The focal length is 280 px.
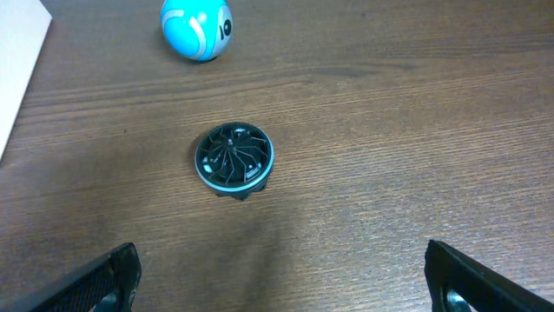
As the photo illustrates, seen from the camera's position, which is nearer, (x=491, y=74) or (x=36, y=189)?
(x=36, y=189)

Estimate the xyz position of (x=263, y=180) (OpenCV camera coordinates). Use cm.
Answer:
(-0.9, 1.6, 18.1)

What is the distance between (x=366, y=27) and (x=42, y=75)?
317mm

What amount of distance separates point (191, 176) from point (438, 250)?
163 mm

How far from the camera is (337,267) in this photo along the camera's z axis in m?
0.173

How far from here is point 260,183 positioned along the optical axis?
182 millimetres

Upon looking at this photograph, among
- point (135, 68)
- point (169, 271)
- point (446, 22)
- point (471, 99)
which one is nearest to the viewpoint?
point (169, 271)

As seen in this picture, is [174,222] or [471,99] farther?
[471,99]

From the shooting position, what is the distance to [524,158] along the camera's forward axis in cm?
20.8

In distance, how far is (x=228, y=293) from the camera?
0.166 m

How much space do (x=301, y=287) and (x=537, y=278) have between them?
141mm

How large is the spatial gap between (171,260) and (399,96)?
8.48 inches

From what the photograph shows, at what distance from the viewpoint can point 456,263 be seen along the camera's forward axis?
77 millimetres

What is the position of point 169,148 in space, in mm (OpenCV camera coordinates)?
(-83, -6, 217)

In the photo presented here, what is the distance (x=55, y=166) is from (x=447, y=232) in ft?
0.929

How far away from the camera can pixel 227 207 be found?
0.632 feet

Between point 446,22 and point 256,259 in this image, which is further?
point 446,22

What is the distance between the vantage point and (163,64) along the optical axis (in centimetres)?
26.3

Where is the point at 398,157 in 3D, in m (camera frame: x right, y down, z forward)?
(0.090, 0.001, 0.210)

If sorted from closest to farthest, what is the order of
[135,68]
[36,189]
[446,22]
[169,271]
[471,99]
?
1. [169,271]
2. [36,189]
3. [471,99]
4. [135,68]
5. [446,22]

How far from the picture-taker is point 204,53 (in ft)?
0.781

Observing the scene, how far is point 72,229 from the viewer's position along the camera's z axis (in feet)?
0.610
